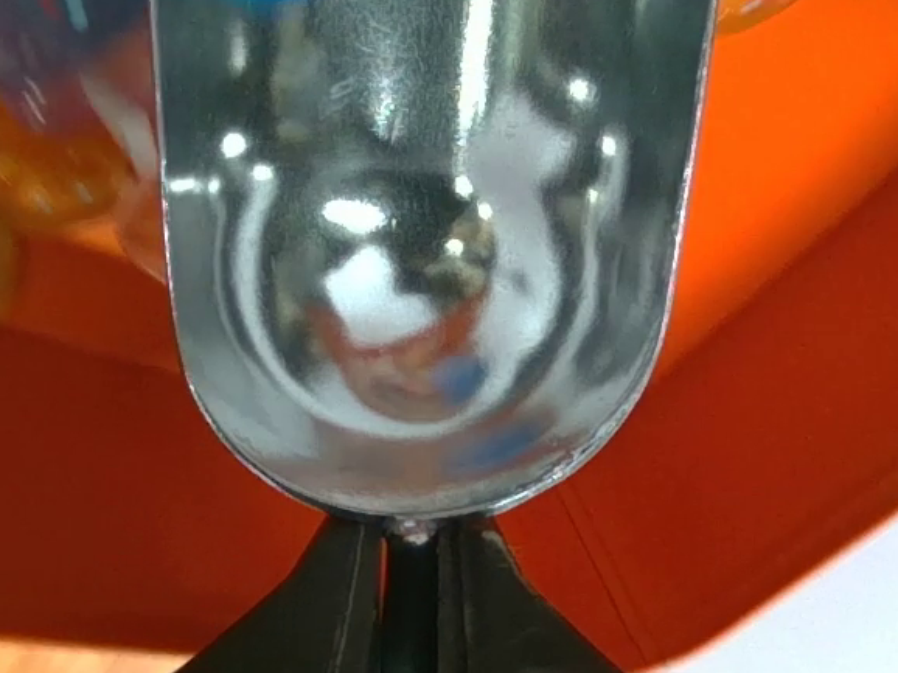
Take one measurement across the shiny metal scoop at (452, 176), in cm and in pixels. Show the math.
Actual span ≈ 5.9 cm
Opposite edges: (165, 176), (687, 176)
Span in the image = 687 - 165 = 522 px
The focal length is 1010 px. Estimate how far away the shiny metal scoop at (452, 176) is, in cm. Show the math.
Depth = focal length * actual span / span in the image = 1010 * 5.9 / 522 = 11.4 cm
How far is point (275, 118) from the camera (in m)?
0.109
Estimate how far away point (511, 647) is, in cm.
8.5
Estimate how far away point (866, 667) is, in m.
0.568
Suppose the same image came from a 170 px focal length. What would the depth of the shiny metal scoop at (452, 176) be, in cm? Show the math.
Depth = focal length * actual span / span in the image = 170 * 5.9 / 522 = 1.9 cm
